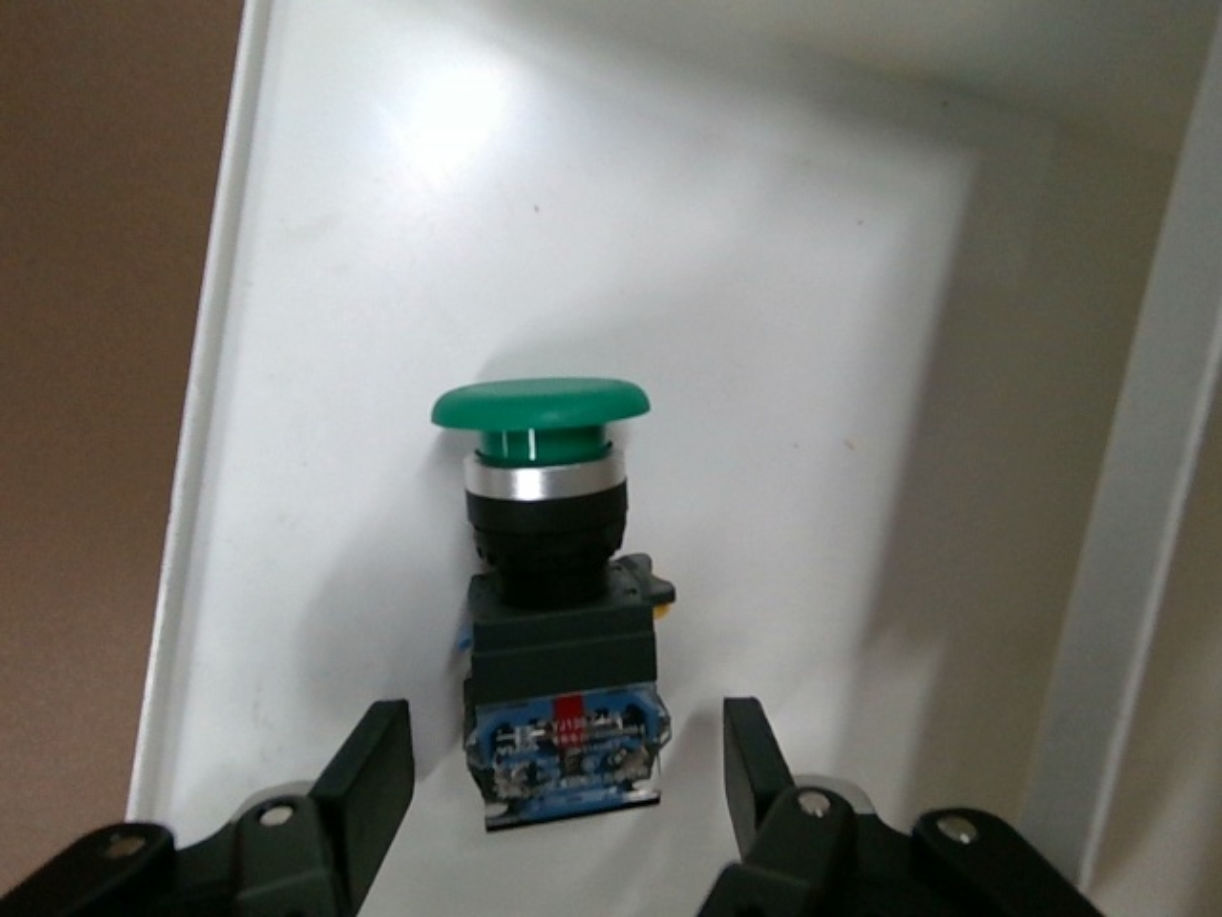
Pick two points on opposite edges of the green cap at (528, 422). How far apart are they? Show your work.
Actual size ~ 3.0 cm
Opposite edges: (434, 422), (613, 422)
Size in the image = 613 - 434 = 179 px
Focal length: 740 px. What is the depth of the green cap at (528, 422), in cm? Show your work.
Depth = focal length * actual size / size in the image = 740 * 3.0 / 179 = 12.4 cm
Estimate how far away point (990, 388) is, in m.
0.167
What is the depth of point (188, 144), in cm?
20.8
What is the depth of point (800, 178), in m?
0.154
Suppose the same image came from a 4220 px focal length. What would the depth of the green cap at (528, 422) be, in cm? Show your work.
Depth = focal length * actual size / size in the image = 4220 * 3.0 / 179 = 70.7 cm
